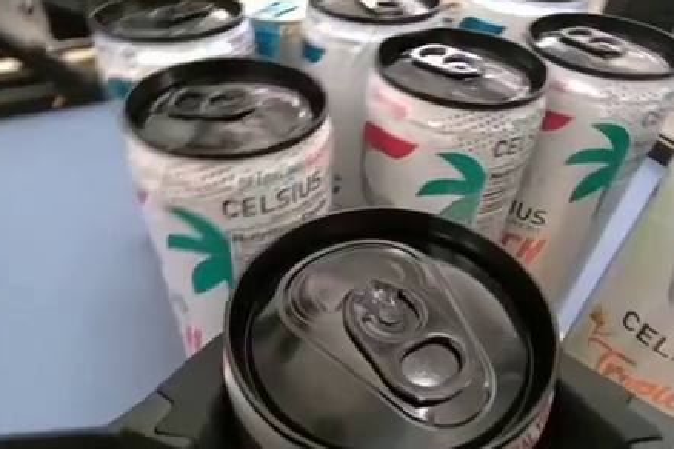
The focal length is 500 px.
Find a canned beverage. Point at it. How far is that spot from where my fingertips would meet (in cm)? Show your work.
Where the fingertips would meet: at (385, 358), depth ≈ 10.9 cm
Canned beverage: at (388, 340), depth ≈ 8.6 cm
Ahead = object depth − fingertip depth = 8.6 − 10.9 = -2.3 cm
Right of the fingertips ≈ -0.2 cm
Down from the fingertips ≈ -0.7 cm
Distance = √(ahead² + right² + down²) = √((-2.3)² + (-0.2)² + (-0.7)²) = 2.4 cm
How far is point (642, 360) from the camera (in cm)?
16.5
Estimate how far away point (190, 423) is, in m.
0.070
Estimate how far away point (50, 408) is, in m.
0.278
